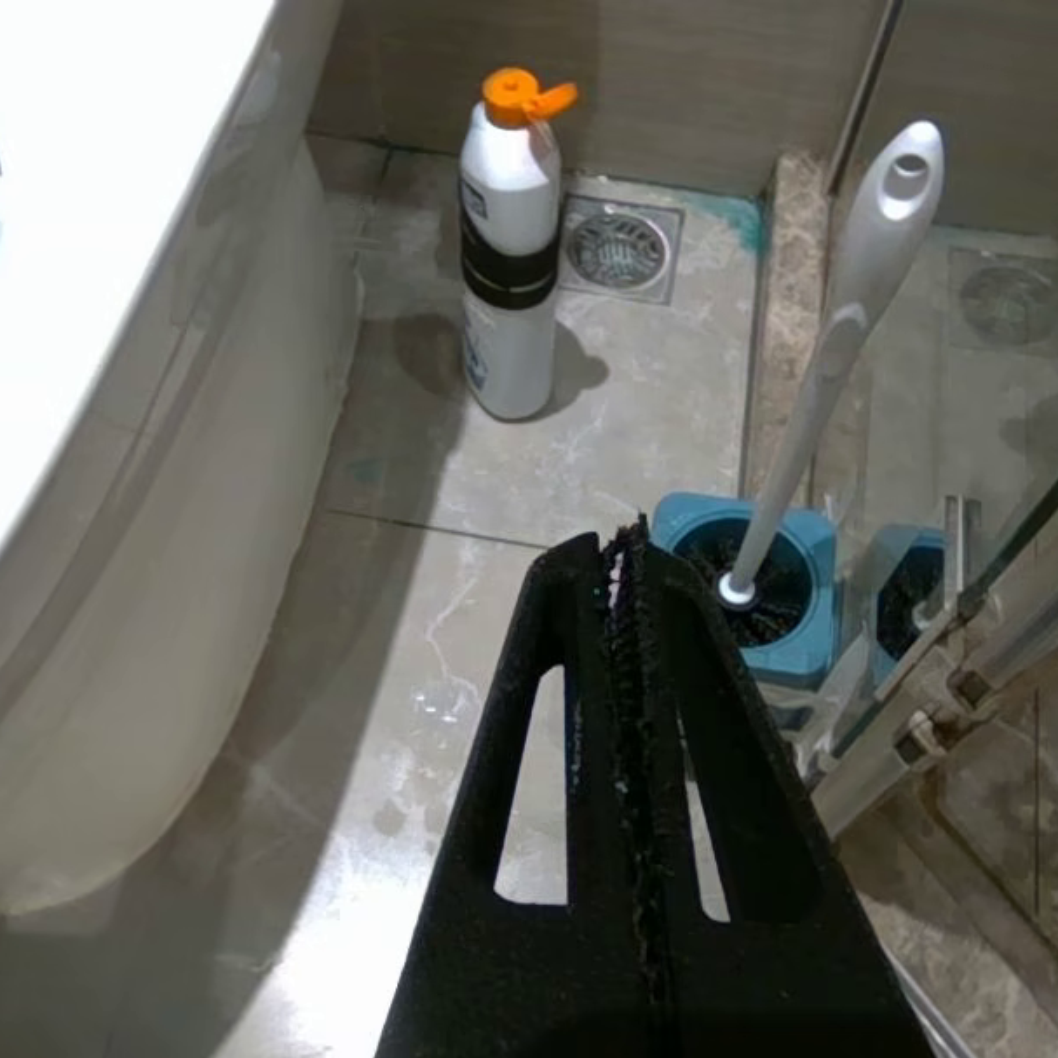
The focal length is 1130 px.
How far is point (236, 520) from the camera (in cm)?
69.9
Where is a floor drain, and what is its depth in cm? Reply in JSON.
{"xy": [621, 237], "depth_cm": 94.4}
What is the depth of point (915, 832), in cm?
70.4
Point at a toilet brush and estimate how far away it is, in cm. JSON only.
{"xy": [760, 560], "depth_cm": 59.3}
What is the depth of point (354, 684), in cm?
77.2
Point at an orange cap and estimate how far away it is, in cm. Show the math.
Location: (520, 107)
Opposite edges: (483, 98), (577, 98)
Span in pixels = 577 - 483 = 94 px
Real span ≈ 5.6 cm
Distance from the camera = focal length · real span / span in pixels = 1130 · 5.6 / 94 = 67.3 cm
